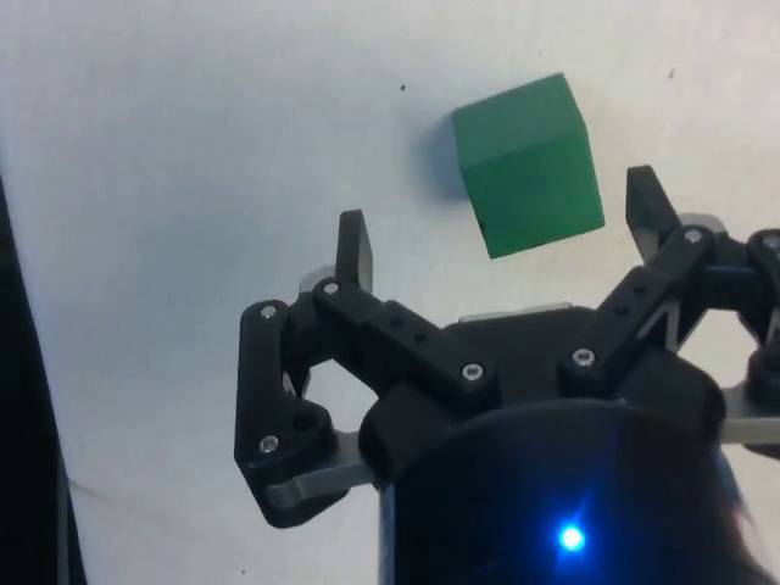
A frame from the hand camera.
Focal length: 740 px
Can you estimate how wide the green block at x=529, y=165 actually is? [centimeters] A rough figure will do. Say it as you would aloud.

five centimetres

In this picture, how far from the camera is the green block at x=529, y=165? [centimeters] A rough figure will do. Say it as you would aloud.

twenty-nine centimetres

